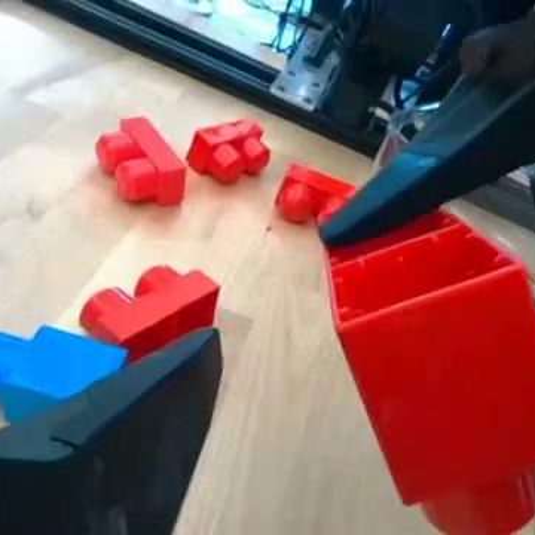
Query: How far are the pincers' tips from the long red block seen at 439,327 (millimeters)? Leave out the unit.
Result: 33
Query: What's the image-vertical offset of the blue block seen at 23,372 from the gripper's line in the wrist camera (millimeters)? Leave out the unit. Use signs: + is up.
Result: -47
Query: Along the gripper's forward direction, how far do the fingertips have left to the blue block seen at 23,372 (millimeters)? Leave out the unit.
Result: 69
